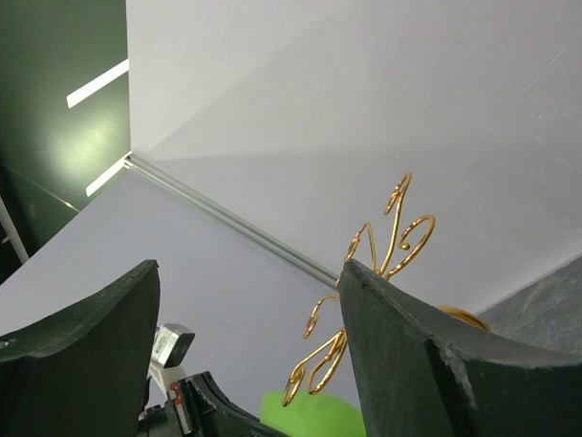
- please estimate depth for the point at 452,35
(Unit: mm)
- Maybe 590 mm.
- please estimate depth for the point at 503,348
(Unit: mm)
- Maybe 75 mm.
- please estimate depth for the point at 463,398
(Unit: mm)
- Maybe 64 mm.
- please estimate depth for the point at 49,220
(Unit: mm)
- Maybe 2092 mm.
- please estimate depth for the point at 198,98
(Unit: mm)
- Maybe 868 mm.
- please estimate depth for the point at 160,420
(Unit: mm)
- Maybe 411 mm.
